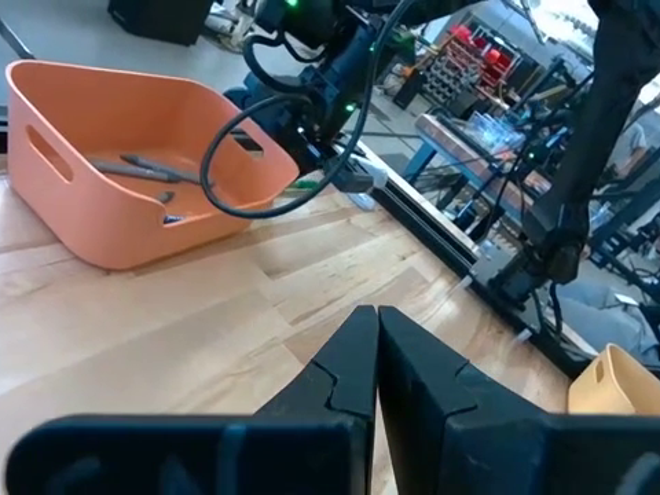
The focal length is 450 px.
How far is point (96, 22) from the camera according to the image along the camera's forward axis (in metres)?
2.866

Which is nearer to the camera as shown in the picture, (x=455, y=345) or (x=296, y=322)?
(x=296, y=322)

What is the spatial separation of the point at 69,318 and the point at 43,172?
0.307 feet

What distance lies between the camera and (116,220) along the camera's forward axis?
0.271 m

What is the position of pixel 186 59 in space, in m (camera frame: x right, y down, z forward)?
(-1.031, -1.351, 3.232)

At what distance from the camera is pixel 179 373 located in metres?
0.281

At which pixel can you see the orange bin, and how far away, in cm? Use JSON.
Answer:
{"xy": [135, 164], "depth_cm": 41.0}

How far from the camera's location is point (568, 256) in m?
0.572

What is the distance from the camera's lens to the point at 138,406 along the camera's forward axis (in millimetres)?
251

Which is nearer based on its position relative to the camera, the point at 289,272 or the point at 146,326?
the point at 146,326

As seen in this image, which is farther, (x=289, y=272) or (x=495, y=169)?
(x=495, y=169)

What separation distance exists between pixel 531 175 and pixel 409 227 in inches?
46.16

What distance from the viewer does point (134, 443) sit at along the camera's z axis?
1.32 inches

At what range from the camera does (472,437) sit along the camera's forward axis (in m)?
0.051

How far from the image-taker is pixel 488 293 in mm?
622

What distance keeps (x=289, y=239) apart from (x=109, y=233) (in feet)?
0.700

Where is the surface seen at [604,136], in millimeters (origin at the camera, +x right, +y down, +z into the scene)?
(304, -122, 481)

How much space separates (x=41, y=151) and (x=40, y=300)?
0.318 ft
